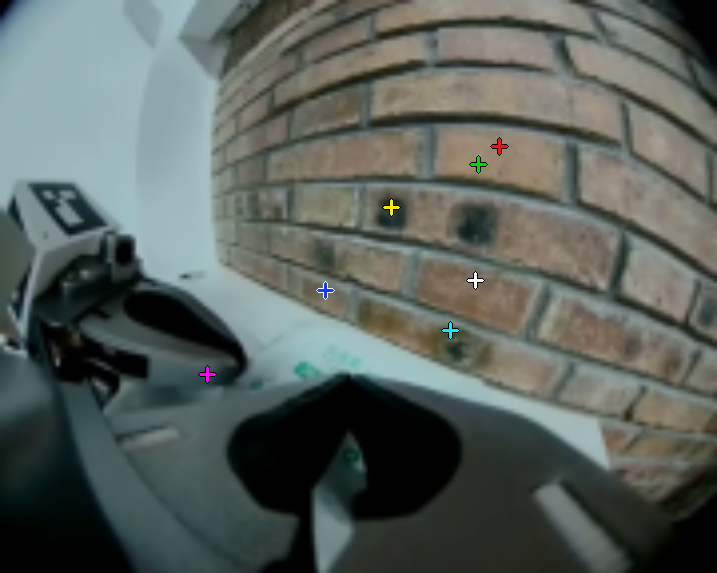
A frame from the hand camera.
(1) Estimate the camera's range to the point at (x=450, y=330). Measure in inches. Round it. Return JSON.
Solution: {"estimate_in": 7}
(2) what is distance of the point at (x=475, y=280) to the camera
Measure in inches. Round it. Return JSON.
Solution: {"estimate_in": 6}
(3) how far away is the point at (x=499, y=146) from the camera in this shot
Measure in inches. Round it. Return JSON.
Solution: {"estimate_in": 4}
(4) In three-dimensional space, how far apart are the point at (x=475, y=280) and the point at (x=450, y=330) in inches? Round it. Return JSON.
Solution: {"estimate_in": 2}
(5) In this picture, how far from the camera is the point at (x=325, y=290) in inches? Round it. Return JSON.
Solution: {"estimate_in": 10}
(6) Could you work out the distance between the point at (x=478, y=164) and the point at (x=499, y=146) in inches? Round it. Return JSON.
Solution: {"estimate_in": 1}
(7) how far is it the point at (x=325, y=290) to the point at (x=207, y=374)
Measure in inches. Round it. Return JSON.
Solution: {"estimate_in": 7}
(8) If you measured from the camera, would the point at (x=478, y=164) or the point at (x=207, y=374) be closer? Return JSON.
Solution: {"estimate": "point at (x=207, y=374)"}
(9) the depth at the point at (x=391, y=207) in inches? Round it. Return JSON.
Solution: {"estimate_in": 7}
